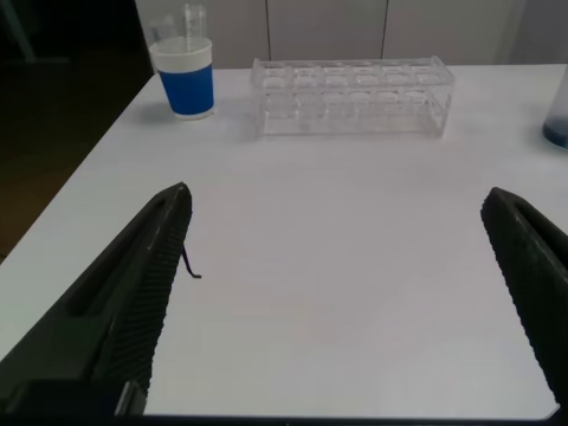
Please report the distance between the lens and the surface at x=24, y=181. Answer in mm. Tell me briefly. Roughly 1772 mm from the viewpoint.
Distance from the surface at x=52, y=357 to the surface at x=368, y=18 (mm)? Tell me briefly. Approximately 1411 mm.
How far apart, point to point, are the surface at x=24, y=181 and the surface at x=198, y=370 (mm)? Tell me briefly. roughly 1898 mm
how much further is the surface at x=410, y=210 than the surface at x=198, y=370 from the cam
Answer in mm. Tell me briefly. Roughly 110 mm.
